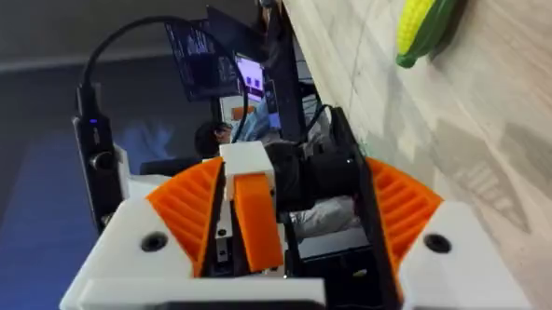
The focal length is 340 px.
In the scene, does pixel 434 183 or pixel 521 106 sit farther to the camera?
pixel 434 183

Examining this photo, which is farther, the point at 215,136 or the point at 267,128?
the point at 215,136

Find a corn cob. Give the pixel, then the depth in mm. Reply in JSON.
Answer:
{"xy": [433, 19], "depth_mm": 227}

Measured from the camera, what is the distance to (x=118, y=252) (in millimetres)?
126

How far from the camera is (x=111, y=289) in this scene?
11.0 cm

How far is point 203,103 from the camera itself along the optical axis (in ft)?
7.972

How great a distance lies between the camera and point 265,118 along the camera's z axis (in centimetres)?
123.5

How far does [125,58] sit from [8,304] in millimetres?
1697

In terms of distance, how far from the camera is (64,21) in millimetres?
2350

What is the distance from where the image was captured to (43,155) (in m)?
2.209

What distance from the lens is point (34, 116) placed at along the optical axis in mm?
2323

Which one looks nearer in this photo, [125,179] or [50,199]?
[125,179]

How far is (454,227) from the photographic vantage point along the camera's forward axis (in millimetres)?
102

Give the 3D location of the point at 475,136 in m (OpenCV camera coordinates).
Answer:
(0.139, -0.013, 0.233)

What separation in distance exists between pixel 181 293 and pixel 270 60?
98.1 centimetres

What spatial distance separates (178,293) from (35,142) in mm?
2616

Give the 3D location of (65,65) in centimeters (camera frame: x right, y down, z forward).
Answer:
(-153.3, -65.6, 252.7)
